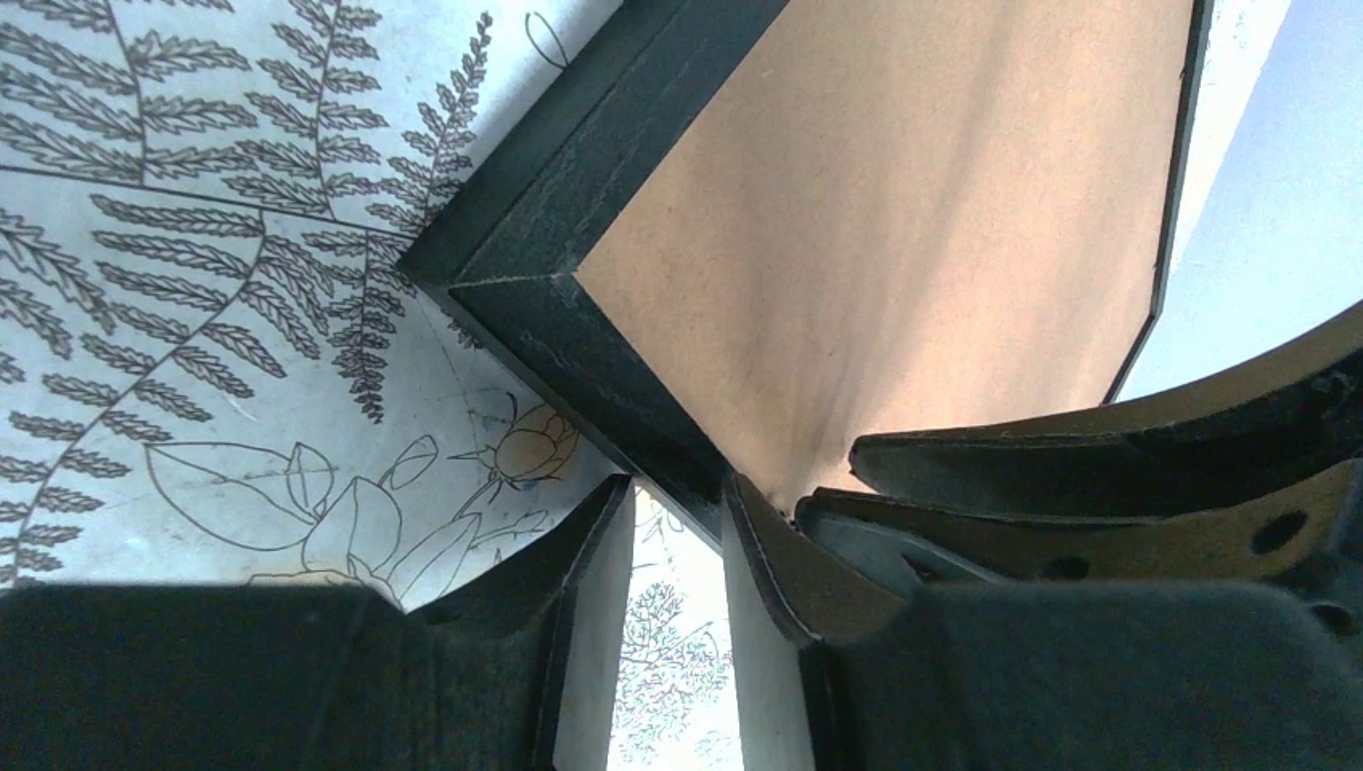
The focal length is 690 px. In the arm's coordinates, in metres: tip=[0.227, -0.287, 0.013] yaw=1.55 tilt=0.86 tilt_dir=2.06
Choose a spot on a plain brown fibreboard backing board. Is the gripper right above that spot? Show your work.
Plain brown fibreboard backing board: at (868, 269)
Where the gripper would land: (674, 479)
Error right in the image ~ 0.069 m
Error up in the image ~ 0.030 m
Image right, in the arm's axes = (cos(yaw), sin(yaw)) = (cos(1.55), sin(1.55)) = (0.021, 1.000)
Image up, in the arm's axes = (-sin(yaw), cos(yaw)) = (-1.000, 0.021)
Move = error right * image right + error up * image up = 0.069 * (0.021, 1.000) + 0.030 * (-1.000, 0.021) = (-0.029, 0.070) m
Target = tip + move = (0.227, -0.287) + (-0.029, 0.070) = (0.198, -0.217) m
Length of the move = sqrt((-0.029)**2 + 0.070**2) = 0.076 m
Lined up (within 0.02 m)? 0.076 >= 0.02, so no
